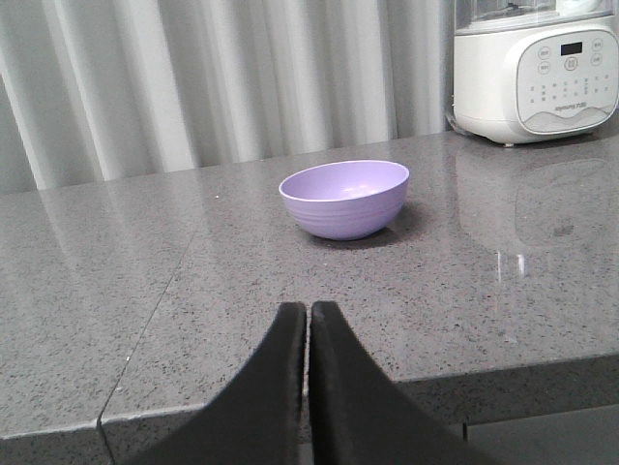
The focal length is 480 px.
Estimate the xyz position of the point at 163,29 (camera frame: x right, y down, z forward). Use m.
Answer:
(-0.250, -0.326, 0.836)

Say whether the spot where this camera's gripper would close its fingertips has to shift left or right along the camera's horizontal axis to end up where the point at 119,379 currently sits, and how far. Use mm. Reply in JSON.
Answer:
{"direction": "left", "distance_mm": 130}

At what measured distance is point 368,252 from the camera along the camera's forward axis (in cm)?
46.4

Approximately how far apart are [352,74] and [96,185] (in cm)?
51.2

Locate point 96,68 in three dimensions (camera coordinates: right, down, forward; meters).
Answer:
(-0.377, -0.267, 0.861)

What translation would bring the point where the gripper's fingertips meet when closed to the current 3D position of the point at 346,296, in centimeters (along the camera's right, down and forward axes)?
(3.0, 3.3, 27.2)

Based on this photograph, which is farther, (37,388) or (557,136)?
(557,136)

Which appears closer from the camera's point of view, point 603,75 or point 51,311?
point 51,311

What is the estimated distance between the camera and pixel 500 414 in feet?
1.01

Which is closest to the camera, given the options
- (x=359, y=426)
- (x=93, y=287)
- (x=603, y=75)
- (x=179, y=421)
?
(x=359, y=426)

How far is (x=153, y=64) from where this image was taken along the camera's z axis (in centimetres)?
85.6

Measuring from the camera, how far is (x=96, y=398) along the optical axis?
318 mm

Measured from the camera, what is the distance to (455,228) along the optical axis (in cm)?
49.0

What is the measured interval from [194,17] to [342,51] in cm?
26.8

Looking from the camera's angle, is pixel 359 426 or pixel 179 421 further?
pixel 179 421

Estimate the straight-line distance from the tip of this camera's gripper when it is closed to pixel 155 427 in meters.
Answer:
0.23

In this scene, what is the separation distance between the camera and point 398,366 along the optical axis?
1.003ft

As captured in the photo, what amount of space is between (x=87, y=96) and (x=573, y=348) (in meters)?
0.85

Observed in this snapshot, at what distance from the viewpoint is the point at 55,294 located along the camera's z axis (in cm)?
47.6

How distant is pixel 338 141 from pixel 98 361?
0.67 m

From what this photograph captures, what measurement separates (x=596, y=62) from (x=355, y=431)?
2.441 ft

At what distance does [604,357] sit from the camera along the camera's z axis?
0.29 m

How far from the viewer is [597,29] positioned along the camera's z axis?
0.65 m

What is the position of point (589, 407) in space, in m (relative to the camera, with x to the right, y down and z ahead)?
(0.176, 0.118, 0.309)

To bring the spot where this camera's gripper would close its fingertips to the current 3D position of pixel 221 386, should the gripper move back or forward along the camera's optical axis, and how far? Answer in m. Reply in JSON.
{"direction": "forward", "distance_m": 0.191}

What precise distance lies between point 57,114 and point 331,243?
0.68 meters

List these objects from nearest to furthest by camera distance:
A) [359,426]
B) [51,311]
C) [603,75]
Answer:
[359,426] → [51,311] → [603,75]
